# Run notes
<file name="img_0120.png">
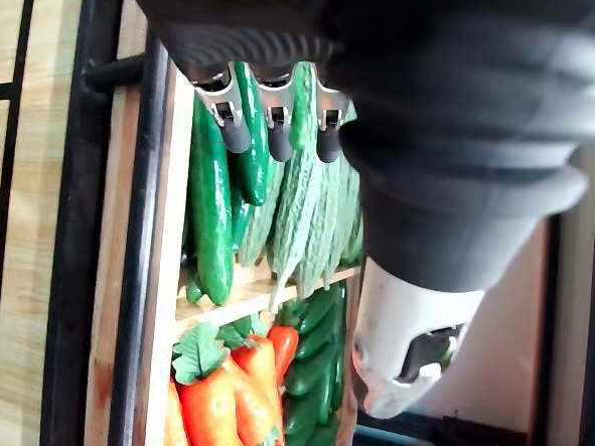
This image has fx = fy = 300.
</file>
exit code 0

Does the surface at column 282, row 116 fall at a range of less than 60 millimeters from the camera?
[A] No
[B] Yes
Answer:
[A]
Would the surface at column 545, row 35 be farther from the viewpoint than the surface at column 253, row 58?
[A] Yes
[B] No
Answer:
[B]
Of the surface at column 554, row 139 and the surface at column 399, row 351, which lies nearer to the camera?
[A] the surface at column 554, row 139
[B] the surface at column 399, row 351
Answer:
[A]
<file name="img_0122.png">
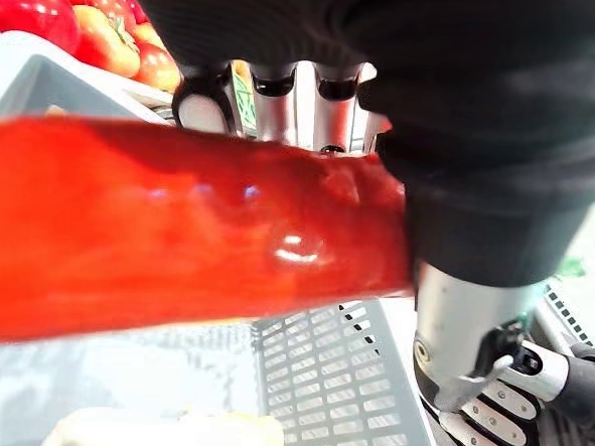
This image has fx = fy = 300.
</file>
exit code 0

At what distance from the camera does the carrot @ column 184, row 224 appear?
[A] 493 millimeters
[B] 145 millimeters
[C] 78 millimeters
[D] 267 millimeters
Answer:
[C]
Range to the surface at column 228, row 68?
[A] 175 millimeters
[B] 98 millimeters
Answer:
[B]
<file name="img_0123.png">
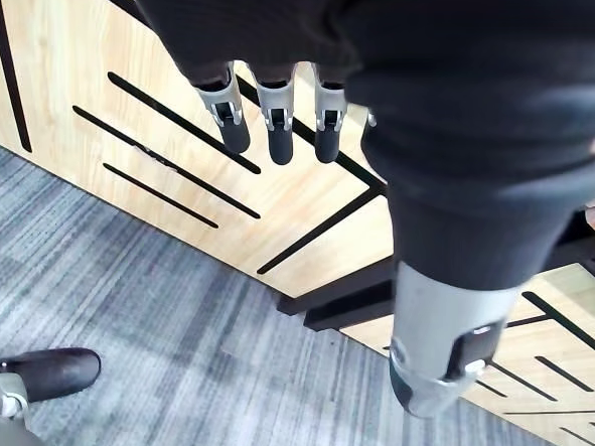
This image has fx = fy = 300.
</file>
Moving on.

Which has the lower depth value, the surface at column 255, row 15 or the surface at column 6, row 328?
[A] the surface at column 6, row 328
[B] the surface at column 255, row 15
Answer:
[B]
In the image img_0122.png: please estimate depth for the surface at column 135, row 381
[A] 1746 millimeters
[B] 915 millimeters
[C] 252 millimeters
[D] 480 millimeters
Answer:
[C]
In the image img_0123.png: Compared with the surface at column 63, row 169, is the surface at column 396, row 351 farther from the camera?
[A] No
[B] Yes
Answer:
[A]
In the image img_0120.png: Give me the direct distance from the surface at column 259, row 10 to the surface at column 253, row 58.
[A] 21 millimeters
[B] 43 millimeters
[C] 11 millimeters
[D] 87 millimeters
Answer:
[A]
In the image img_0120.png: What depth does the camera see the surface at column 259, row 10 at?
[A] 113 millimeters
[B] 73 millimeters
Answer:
[B]
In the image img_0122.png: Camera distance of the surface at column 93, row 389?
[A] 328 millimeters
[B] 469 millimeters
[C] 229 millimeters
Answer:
[C]
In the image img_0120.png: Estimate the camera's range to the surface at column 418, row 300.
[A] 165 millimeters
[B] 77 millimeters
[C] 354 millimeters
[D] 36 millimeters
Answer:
[B]
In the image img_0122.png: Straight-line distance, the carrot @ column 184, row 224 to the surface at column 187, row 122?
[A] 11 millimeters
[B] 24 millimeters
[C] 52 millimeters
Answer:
[C]
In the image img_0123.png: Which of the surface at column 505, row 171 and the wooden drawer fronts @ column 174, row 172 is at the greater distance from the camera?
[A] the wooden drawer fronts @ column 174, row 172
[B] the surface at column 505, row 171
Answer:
[A]
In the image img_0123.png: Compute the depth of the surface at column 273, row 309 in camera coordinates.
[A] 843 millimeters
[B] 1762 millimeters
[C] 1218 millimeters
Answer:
[A]
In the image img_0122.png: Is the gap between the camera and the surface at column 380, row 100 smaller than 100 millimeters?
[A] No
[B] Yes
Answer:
[B]
